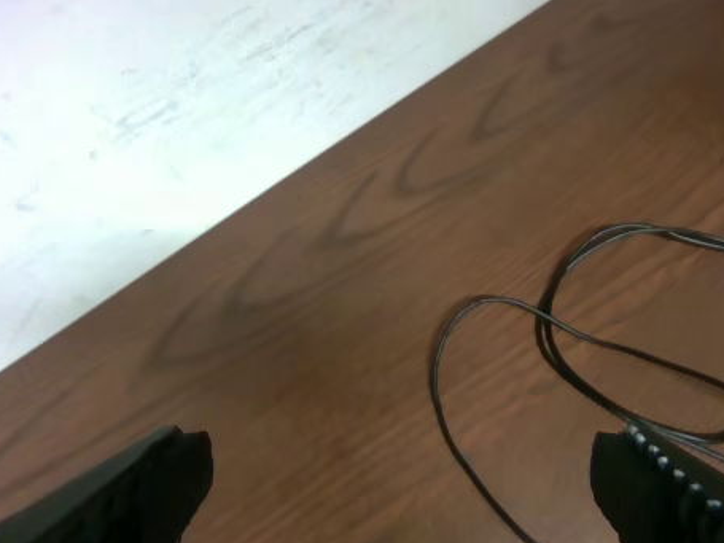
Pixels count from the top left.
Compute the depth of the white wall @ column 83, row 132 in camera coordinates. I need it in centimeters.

42.4

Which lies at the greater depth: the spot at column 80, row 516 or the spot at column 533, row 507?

spot at column 533, row 507

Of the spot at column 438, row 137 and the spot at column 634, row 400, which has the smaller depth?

spot at column 634, row 400

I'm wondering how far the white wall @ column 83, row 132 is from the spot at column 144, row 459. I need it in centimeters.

41.3

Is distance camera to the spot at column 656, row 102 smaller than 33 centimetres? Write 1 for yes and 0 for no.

0

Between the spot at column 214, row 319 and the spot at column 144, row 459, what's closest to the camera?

spot at column 144, row 459

